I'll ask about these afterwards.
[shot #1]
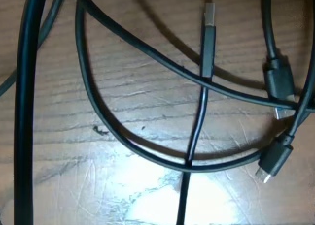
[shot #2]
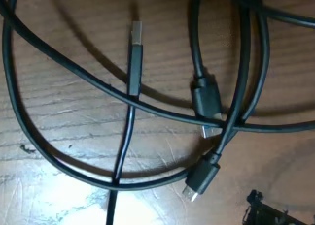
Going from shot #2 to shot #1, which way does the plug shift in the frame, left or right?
right
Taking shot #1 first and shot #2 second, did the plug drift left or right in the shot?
left
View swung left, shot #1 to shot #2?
no
